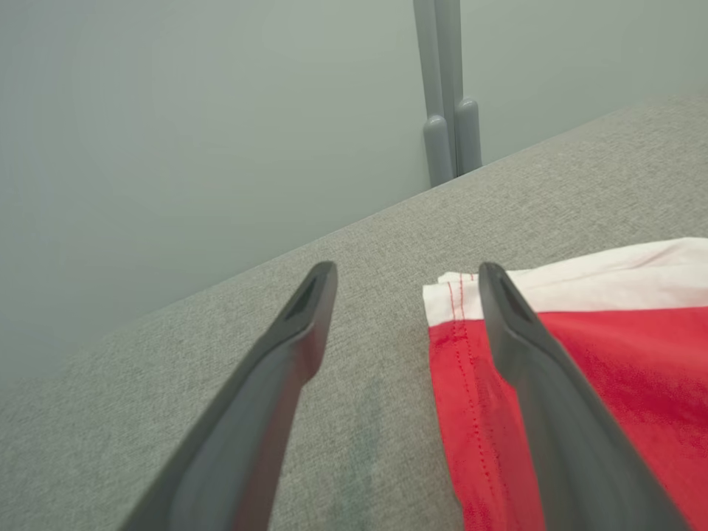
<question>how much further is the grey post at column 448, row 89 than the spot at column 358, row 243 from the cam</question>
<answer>288 mm</answer>
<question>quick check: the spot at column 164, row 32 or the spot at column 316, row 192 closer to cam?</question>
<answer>The spot at column 164, row 32</answer>
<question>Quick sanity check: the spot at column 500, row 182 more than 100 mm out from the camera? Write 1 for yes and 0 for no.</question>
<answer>1</answer>
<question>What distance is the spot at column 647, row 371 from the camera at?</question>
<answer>106 mm</answer>
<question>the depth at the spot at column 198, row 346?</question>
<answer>188 mm</answer>
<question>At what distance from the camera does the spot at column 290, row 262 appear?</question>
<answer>215 mm</answer>
